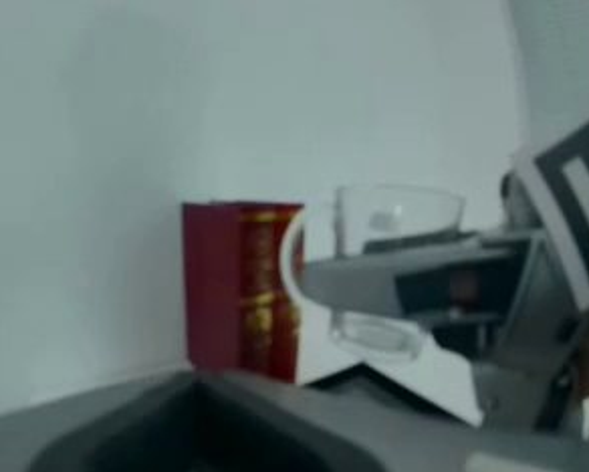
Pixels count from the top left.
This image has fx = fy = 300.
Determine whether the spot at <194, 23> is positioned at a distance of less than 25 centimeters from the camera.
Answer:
No
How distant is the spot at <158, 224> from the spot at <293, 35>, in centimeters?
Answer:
46.1
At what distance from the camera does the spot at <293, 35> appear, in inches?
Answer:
21.8
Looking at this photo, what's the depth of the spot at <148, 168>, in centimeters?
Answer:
39.1
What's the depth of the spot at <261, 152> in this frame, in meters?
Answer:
0.527
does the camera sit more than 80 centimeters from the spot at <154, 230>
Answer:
No
